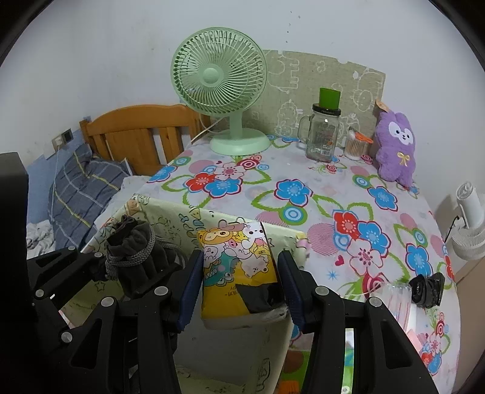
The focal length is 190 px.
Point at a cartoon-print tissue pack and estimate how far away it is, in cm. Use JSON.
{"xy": [243, 292], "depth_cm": 9.4}
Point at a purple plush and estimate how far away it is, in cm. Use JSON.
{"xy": [394, 156], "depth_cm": 34.6}
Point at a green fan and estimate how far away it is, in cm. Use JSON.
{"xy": [218, 68], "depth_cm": 29.1}
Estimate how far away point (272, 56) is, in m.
0.409
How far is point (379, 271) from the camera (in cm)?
20.8
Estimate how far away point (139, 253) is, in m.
0.108
